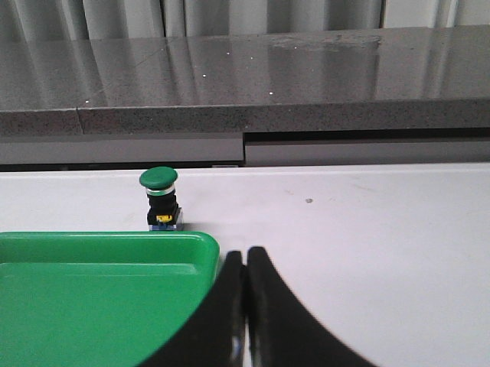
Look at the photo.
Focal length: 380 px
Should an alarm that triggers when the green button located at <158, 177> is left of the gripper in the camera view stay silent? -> No.
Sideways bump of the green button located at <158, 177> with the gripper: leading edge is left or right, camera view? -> Left.
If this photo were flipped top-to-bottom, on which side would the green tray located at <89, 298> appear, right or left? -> Left.
